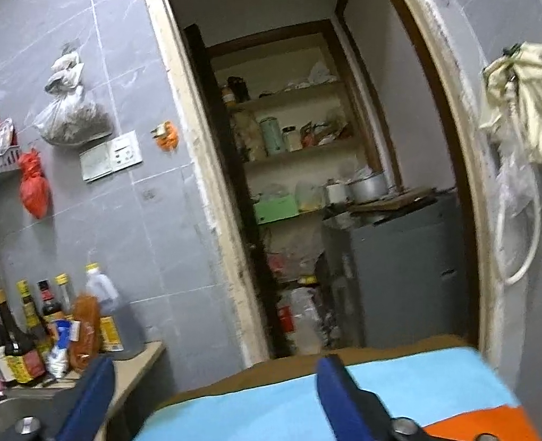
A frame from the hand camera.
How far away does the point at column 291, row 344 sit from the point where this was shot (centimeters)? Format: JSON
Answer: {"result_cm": 166.0}
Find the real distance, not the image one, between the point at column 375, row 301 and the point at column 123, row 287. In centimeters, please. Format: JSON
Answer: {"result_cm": 86.2}
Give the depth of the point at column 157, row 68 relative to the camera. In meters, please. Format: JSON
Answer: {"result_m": 0.741}
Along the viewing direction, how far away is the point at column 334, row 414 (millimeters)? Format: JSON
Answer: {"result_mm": 91}
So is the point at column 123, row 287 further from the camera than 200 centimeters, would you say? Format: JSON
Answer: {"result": false}
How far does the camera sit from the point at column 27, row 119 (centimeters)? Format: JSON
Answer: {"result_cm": 75.0}
